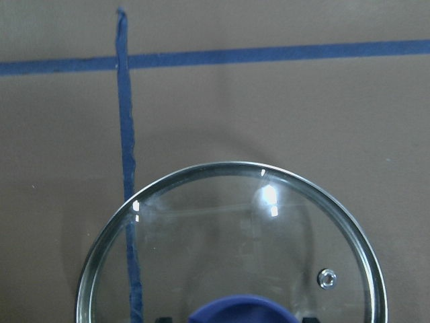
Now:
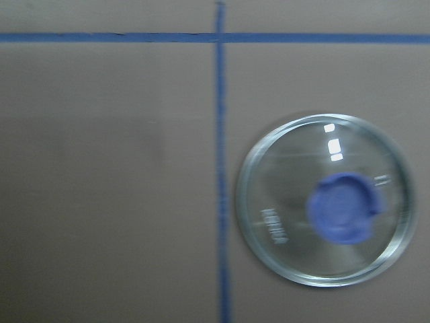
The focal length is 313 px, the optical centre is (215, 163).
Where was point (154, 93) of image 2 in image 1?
[33, 145]
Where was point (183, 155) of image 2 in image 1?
[78, 231]
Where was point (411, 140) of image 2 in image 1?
[399, 197]
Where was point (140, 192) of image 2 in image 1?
[23, 284]
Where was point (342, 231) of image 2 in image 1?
out of view
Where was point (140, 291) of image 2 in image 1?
out of view
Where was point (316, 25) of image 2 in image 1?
[256, 39]
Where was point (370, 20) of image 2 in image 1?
[335, 28]
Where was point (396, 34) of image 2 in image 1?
[373, 47]
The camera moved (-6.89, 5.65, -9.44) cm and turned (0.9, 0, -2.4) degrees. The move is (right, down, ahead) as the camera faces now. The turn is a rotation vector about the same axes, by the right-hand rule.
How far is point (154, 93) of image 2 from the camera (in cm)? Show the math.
In image 1: (33, 145)
Lens distortion: small
Without the rotation = (33, 145) rotated by (-0.9, 0, 2.4) degrees = (34, 142)
Disparity in x = 34 − 154 = -120 px
Pixels from centre = 34 − 215 = -181 px
Depth = (focal length × move right − pixels from centre × move ahead) ÷ disparity = (313 × (-6.89) − (-181) × (-9.44)) ÷ (-120) = (-2156.57 − 1708.64) ÷ (-120) = -3865.21 ÷ (-120) = 32.2 cm
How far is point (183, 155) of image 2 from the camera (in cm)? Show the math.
In image 1: (78, 231)
Lens distortion: small
Without the rotation = (78, 231) rotated by (-0.9, 0, 2.4) degrees = (75, 230)
Disparity in x = 75 − 183 = -108 px
Pixels from centre = 75 − 215 = -140 px
Depth = (focal length × move right − pixels from centre × move ahead) ÷ disparity = (313 × (-6.89) − (-140) × (-9.44)) ÷ (-108) = (-2156.57 − 1321.6) ÷ (-108) = -3478.17 ÷ (-108) = 32.2 cm
